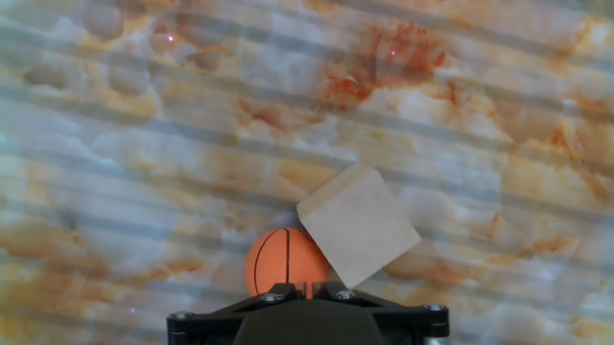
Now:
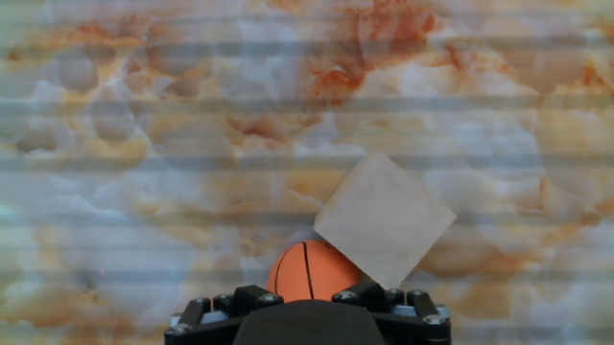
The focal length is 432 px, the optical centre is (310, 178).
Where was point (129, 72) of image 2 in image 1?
[156, 32]
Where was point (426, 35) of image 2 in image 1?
[434, 69]
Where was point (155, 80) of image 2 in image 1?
[179, 46]
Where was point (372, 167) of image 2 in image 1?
[368, 180]
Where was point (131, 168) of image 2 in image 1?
[137, 124]
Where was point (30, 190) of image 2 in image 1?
[29, 122]
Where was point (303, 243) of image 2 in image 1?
[286, 230]
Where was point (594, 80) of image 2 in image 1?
[560, 141]
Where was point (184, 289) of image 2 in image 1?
[164, 248]
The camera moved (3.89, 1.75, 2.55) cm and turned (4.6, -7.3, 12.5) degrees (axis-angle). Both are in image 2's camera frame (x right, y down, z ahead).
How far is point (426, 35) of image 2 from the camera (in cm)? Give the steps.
Match in image 1: (434, 69)
Lens distortion: small
Corrected for the turn = (434, 69) rotated by (-4.6, 7.3, -12.5) degrees = (469, 71)
Disparity in x = 469 − 426 = 43 px
Pixels from centre = 469 − 310 = 159 px
Depth = (focal length × move right − pixels from centre × move ahead) ÷ disparity = (432 × 3.89 − 159 × 2.55) ÷ 43 = (1680.48 − 405.45) ÷ 43 = 1275.03 ÷ 43 = 29.7 cm
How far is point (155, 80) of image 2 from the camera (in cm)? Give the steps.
Match in image 1: (179, 46)
Lens distortion: small
Corrected for the turn = (179, 46) rotated by (-4.6, 7.3, -12.5) degrees = (218, 110)
Disparity in x = 218 − 155 = 63 px
Pixels from centre = 218 − 310 = -92 px
Depth = (focal length × move right − pixels from centre × move ahead) ÷ disparity = (432 × 3.89 − (-92) × 2.55) ÷ 63 = (1680.48 − (-234.6)) ÷ 63 = 1915.08 ÷ 63 = 30.4 cm
